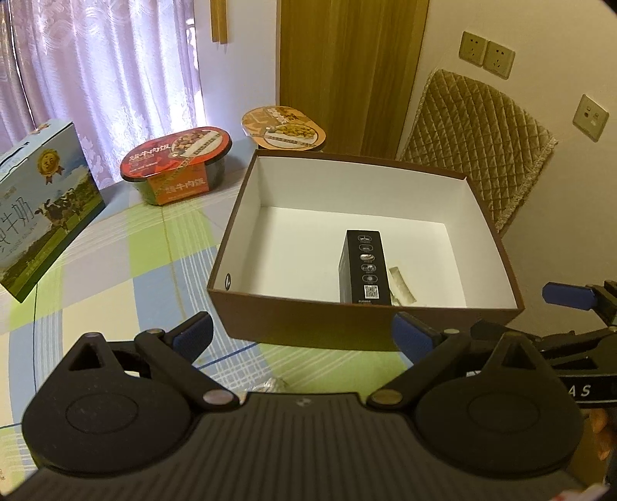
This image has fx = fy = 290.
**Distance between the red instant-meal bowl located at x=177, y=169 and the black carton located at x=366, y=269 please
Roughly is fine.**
~0.33 metres

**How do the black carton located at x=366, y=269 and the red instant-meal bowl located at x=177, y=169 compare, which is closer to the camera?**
the black carton

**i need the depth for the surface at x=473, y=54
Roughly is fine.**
~0.57 metres

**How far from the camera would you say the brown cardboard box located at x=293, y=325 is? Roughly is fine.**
~0.29 metres

